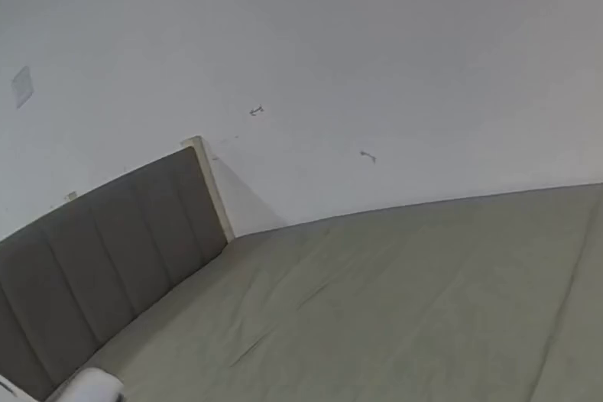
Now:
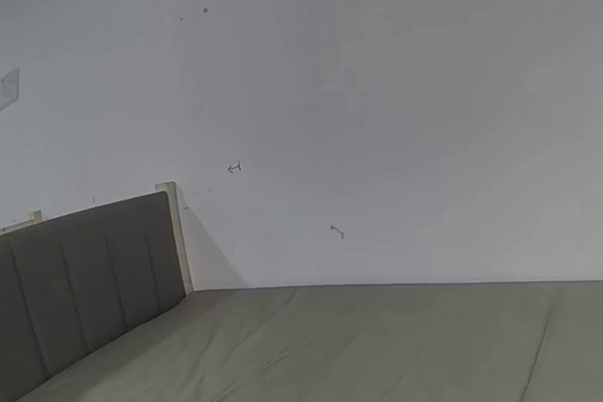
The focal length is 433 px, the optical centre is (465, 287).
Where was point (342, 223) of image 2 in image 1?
[371, 148]
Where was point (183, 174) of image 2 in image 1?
[207, 127]
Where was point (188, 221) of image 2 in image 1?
[219, 171]
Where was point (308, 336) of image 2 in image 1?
[346, 265]
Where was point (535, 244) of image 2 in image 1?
[573, 147]
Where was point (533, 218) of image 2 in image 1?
[567, 120]
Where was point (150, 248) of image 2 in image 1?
[185, 204]
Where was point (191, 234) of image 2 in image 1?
[224, 183]
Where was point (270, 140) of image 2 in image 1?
[286, 77]
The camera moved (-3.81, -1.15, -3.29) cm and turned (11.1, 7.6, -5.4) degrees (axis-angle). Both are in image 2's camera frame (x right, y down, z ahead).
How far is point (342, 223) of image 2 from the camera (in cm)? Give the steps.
In image 1: (371, 148)
Lens distortion: too large to triangulate
Depth ≈ 125.0 cm
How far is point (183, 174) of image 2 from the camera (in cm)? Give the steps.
In image 1: (207, 127)
Lens distortion: too large to triangulate
Depth ≈ 122.3 cm
